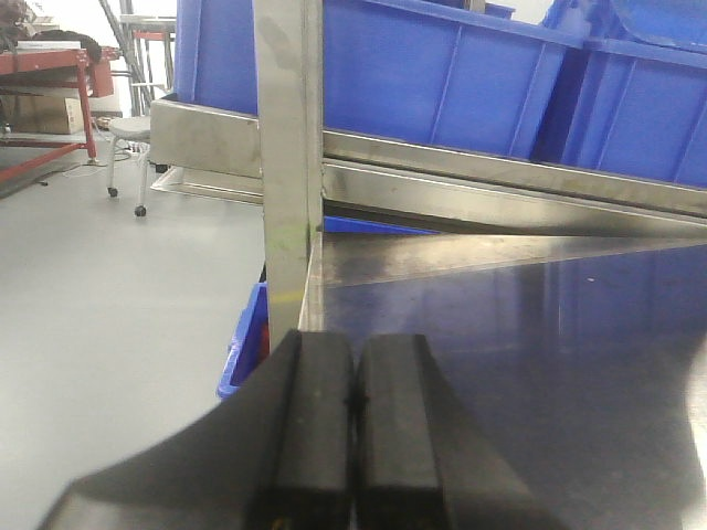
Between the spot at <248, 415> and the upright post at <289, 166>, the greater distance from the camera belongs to the upright post at <289, 166>.
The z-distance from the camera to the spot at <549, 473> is 11.3 inches.
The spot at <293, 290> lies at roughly 25.6 inches from the camera.
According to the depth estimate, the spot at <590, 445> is 12.1 inches from the camera.
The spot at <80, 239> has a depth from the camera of 96.0 inches.
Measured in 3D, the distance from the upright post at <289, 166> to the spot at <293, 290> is 6.0 inches.
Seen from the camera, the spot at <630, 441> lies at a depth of 12.3 inches.
